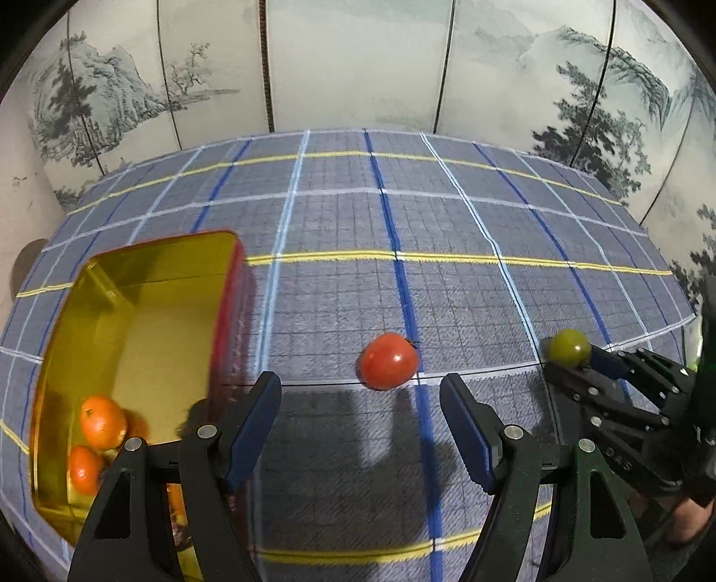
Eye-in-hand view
<question>Across the image, toward the small red tomato at pixel [389, 360], which way does the green fruit at pixel [570, 348] need to go? Left or right?</question>
<answer>left</answer>
<question>Do you think the small red tomato at pixel [389, 360] is narrow enough for the gripper fingers if they open to 2 cm? True or false?</question>
<answer>False</answer>
